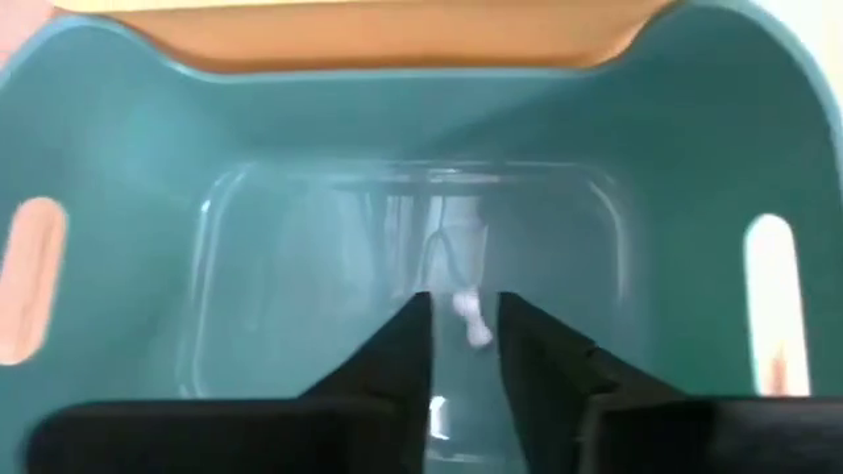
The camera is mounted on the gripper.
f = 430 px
In the direction the gripper is pointing, how far off is the teal tray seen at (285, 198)? Answer: Roughly 8.2 cm ahead of the tips.
Does the teal tray lie left or right of the jaws? Answer: Hmm, left.
Please report the up or down distance, in the wrist camera image, between the gripper's pointing line and the teal tray. Answer: About 0.6 cm up.
